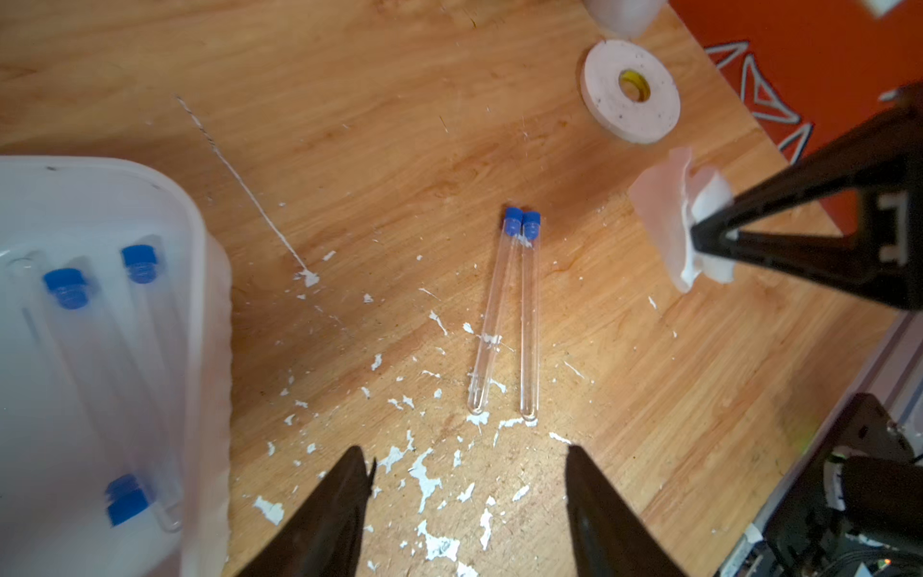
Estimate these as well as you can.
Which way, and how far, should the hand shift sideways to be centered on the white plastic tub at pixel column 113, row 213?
left 22.0 cm
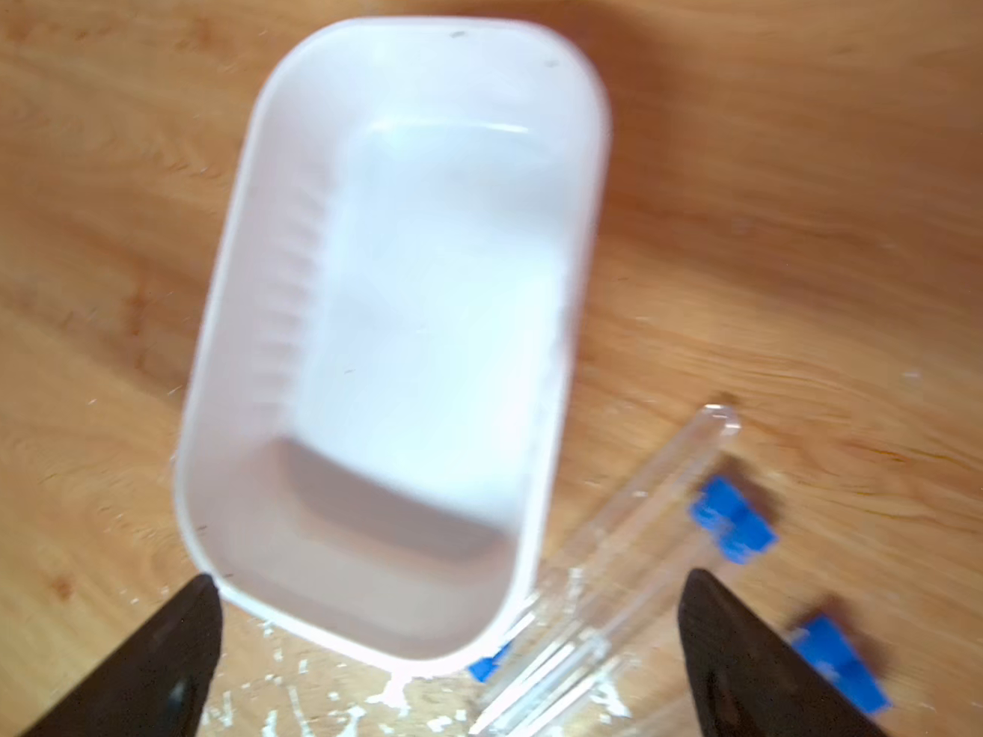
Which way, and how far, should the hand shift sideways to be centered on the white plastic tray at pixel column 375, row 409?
left 4.4 cm
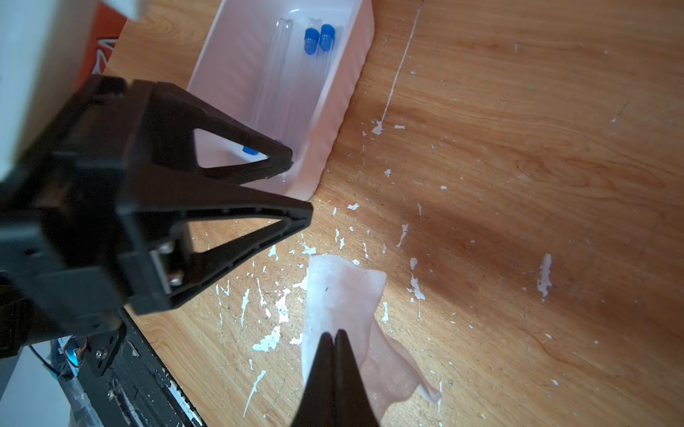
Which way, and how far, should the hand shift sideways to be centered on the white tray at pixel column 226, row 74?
left 12.7 cm
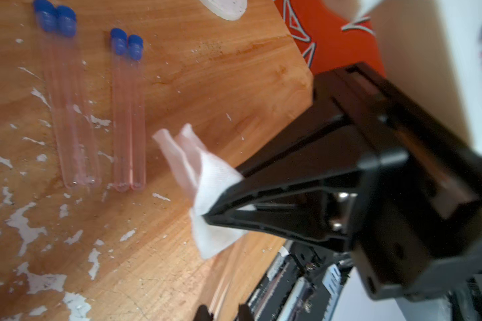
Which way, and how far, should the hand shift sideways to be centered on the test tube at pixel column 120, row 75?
left 11.0 cm
